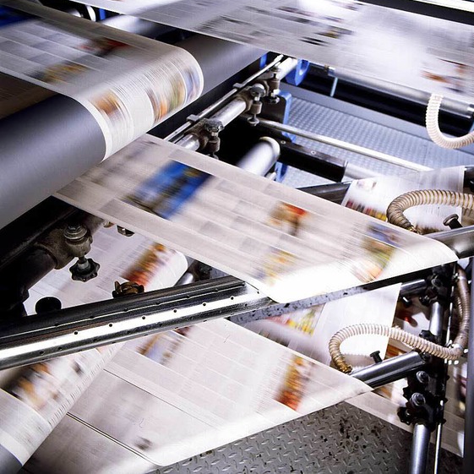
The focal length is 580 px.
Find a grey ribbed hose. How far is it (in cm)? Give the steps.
Pixel: (406, 335)
Opposite edges: (329, 352), (469, 318)
Apparent span = √((469 − 329)² + (352 − 318)²) = 144 px
True span ≈ 41.1 cm
Depth = focal length × true span / apparent span = 580 × 41.1 / 144 = 165.5 cm
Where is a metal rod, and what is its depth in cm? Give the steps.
Pixel: (342, 144)
Opposite edges: (246, 117), (430, 168)
Apparent span = √((430 − 246)² + (168 − 117)²) = 191 px
True span ≈ 82.8 cm
Depth = focal length × true span / apparent span = 580 × 82.8 / 191 = 251.4 cm
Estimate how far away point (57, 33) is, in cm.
136.0
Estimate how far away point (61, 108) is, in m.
1.14
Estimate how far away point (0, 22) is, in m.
1.36
